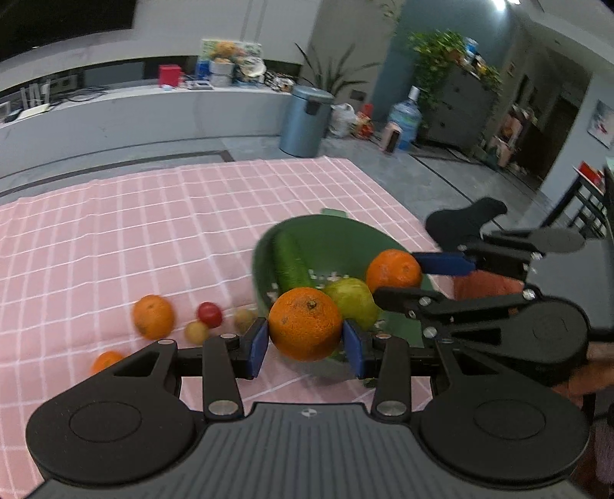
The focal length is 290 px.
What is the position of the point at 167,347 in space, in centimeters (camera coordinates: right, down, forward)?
(-4.9, 3.2, 8.8)

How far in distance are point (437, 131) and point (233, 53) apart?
209.3cm

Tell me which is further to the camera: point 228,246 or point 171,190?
point 171,190

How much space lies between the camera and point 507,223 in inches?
74.69

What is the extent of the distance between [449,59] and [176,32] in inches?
88.15

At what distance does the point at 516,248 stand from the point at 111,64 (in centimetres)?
197.6

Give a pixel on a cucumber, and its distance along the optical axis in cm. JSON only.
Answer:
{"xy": [289, 260], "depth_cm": 28.6}

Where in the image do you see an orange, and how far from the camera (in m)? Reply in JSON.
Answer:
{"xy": [305, 324], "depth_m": 0.133}

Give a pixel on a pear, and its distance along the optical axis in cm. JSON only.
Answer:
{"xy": [355, 302], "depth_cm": 27.9}

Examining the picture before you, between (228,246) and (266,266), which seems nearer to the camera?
(266,266)

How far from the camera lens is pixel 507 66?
101.90 inches

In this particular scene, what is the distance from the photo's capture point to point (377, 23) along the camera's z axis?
168.4 centimetres

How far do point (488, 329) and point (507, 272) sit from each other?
0.229ft

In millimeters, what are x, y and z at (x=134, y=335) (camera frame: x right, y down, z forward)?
(-179, 83, 248)

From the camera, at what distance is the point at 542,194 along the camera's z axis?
340.7cm

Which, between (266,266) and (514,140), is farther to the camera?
(514,140)

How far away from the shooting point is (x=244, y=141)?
164.5 cm

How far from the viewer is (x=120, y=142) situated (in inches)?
50.07

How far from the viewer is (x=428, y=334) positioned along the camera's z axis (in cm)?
13.2

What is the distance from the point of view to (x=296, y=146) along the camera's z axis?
159.4 centimetres
